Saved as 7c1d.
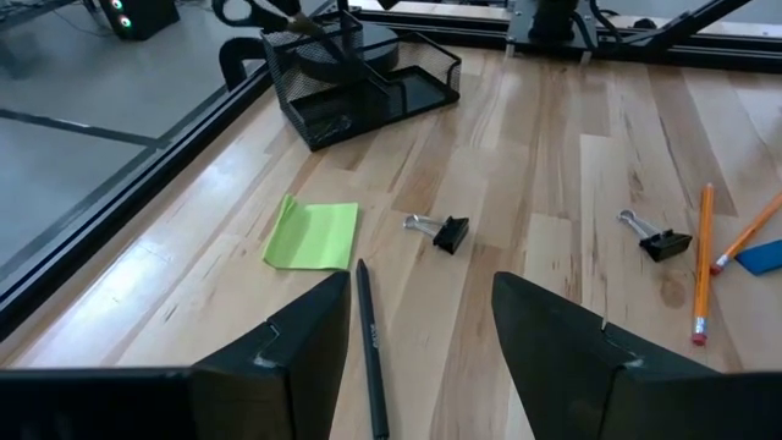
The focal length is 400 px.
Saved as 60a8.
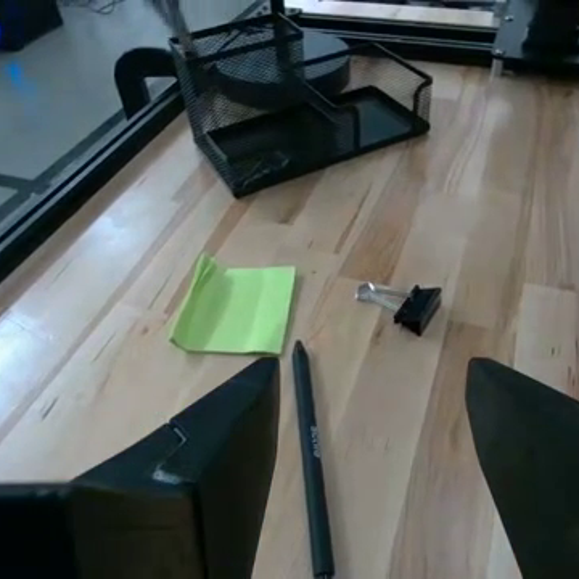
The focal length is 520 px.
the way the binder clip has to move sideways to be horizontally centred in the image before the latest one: left.
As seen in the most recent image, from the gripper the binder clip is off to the right.
